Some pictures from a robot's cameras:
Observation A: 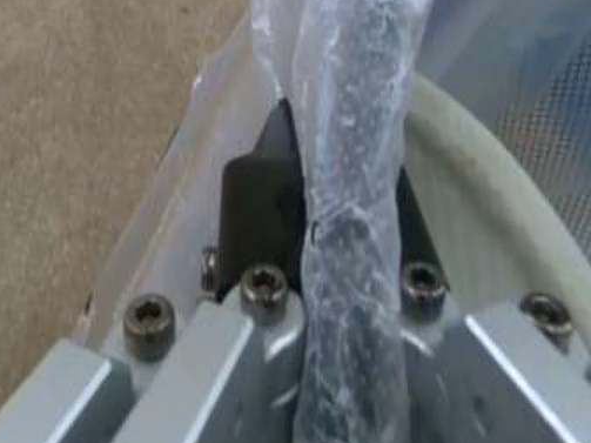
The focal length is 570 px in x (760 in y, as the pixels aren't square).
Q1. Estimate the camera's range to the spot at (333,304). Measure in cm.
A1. 9.1 cm or so.

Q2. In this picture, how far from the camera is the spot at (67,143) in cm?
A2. That's 46.2 cm.

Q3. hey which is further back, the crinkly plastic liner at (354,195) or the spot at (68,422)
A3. The crinkly plastic liner at (354,195) sits farther back.

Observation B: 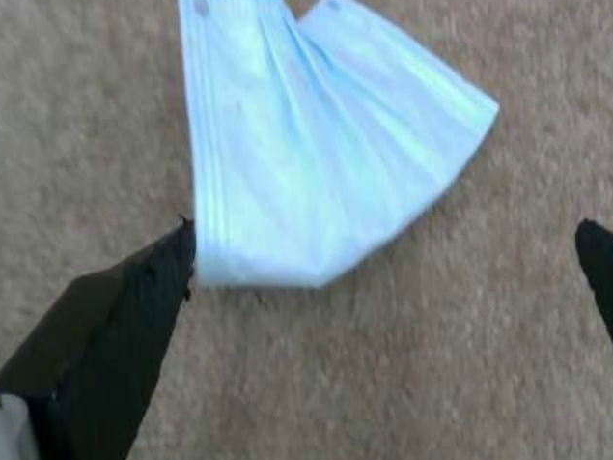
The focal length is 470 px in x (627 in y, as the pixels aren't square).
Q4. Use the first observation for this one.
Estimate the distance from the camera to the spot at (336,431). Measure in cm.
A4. 9.0 cm or so.

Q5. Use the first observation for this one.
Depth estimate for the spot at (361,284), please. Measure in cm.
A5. 9.1 cm, roughly.

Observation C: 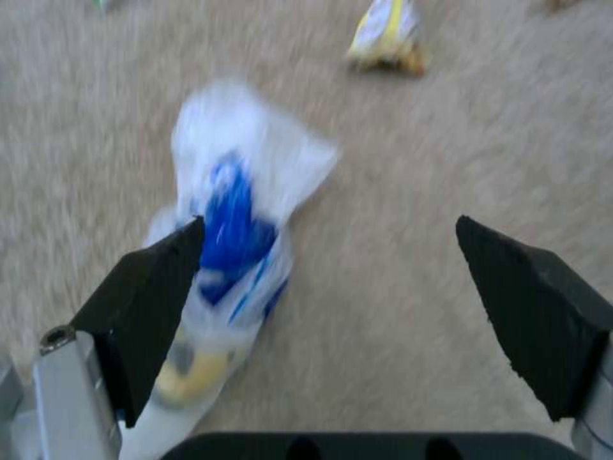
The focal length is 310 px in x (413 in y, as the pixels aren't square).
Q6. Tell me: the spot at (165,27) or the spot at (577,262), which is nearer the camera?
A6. The spot at (577,262) is closer.

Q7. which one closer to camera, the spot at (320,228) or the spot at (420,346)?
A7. That would be the spot at (420,346).

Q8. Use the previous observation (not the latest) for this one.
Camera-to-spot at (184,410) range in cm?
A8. It's roughly 14.0 cm from the lens.

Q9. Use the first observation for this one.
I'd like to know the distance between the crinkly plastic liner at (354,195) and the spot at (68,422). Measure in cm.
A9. About 5.0 cm, straight-line.

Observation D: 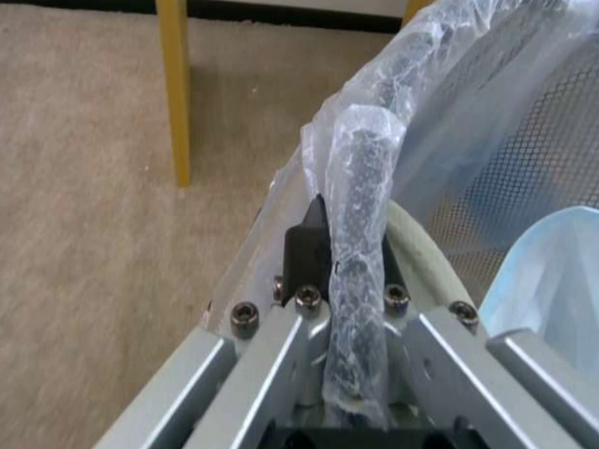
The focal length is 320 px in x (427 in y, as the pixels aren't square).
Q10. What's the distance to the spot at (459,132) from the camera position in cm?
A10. I'd estimate 15.2 cm.

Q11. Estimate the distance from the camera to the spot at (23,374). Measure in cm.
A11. Approximately 39.5 cm.

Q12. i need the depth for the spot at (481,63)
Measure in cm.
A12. 12.7 cm or so.

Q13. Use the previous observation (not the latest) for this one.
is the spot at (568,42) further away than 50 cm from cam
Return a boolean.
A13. False

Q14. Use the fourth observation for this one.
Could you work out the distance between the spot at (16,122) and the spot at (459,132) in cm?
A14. My estimate is 83.0 cm.

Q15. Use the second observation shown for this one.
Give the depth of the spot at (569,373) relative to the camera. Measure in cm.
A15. The camera is 14.6 cm from the spot at (569,373).

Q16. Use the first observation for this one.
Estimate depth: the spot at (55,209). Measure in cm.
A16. Looks like 43.2 cm.

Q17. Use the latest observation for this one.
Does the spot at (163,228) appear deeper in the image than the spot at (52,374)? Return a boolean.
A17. True

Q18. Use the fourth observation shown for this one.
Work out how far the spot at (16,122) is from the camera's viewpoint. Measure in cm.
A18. Roughly 64.2 cm from the viewpoint.

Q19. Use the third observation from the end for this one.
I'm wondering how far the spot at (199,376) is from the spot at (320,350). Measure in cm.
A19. That's roughly 3.6 cm.

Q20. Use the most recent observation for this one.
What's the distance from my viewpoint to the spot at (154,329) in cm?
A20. Its depth is about 45.1 cm.

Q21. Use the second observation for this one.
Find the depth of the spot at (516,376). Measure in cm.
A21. About 14.5 cm.

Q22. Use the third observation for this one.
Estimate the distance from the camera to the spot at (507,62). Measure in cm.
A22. Somewhere near 25.2 cm.

